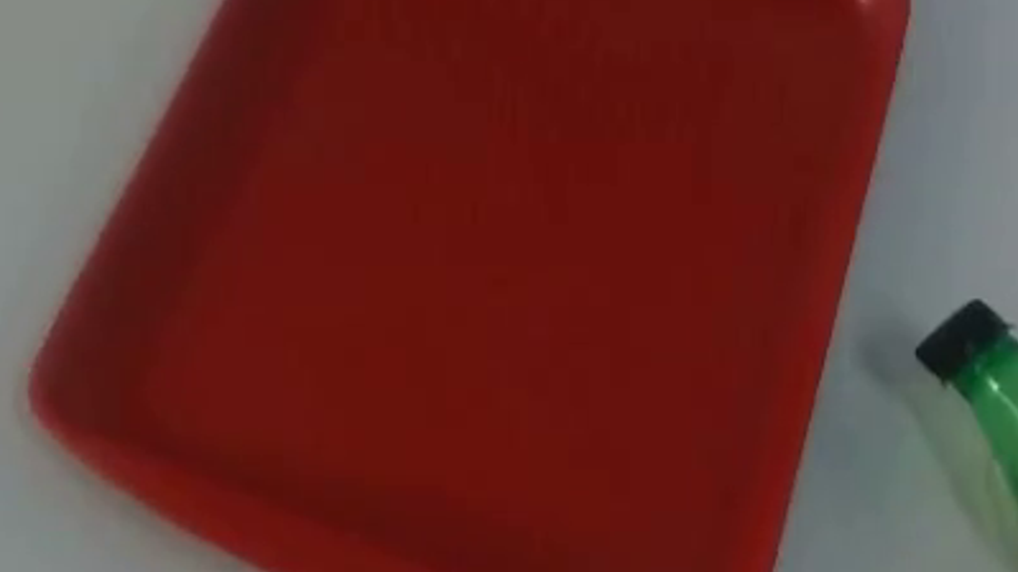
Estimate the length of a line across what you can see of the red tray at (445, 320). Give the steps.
True span ≈ 25.4 cm
Edges: (161, 129), (834, 297)
Span in pixels = √((834 − 161)² + (297 − 129)²) = 694 px
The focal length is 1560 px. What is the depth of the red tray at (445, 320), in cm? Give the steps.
Distance = focal length × true span / span in pixels = 1560 × 25.4 / 694 = 57.1 cm
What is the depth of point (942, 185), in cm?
62.2
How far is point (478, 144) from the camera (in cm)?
59.7
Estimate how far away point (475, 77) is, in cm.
61.1
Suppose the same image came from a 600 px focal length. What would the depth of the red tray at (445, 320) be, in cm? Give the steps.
Distance = focal length × true span / span in pixels = 600 × 25.4 / 694 = 22.0 cm
